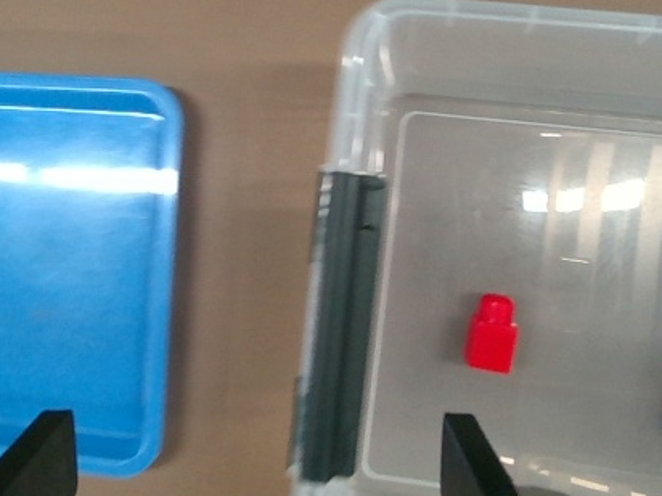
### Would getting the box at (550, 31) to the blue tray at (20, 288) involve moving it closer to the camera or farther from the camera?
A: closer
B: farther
B

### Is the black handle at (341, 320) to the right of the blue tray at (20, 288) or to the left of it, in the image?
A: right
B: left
A

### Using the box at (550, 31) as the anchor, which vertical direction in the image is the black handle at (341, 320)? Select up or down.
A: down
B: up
A

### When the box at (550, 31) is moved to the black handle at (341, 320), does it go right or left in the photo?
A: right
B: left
B

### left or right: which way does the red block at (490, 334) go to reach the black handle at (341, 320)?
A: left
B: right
A

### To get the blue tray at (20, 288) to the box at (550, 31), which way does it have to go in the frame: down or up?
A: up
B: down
A

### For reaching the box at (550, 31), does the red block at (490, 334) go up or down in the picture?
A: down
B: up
B

